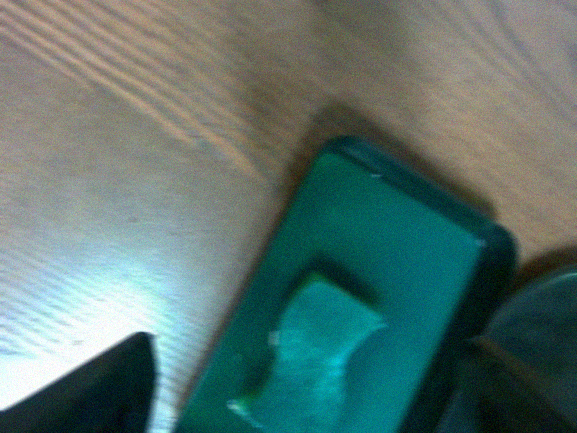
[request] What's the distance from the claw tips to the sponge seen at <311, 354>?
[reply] 20.2 centimetres
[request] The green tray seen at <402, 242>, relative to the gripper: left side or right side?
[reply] right
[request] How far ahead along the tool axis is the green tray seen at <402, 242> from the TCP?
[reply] 21.4 centimetres
